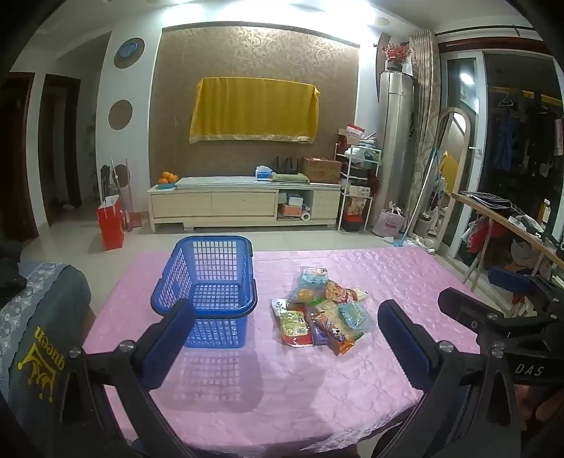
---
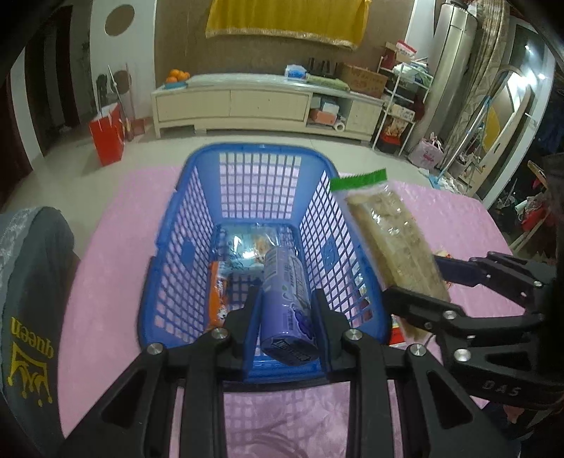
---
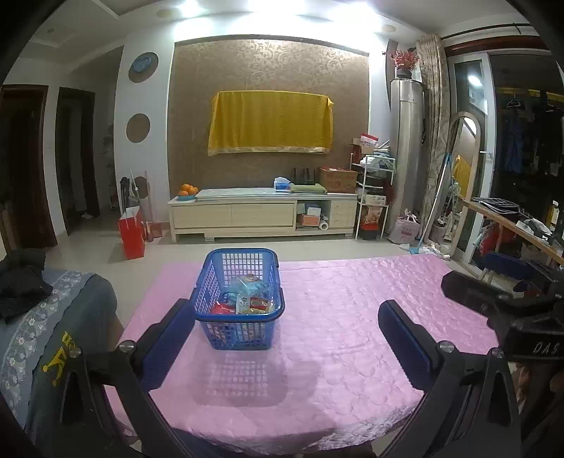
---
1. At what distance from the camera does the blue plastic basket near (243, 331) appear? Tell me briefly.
Depth: 35.7 cm.
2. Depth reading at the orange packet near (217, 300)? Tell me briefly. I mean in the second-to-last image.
22.2 cm or so.
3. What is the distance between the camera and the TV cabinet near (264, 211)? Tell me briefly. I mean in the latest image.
173.8 cm or so.
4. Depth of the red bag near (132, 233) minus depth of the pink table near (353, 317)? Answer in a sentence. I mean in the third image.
It's 84.3 cm farther away.
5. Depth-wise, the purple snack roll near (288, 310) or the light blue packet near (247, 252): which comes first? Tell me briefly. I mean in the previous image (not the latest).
Going with the purple snack roll.
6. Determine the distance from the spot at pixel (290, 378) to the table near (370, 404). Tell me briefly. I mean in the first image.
Roughly 15.1 cm in a straight line.
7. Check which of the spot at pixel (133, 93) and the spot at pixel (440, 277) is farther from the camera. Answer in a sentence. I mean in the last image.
The spot at pixel (133, 93) is further away.
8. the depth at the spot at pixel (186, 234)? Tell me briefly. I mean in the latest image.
Roughly 186.5 cm.
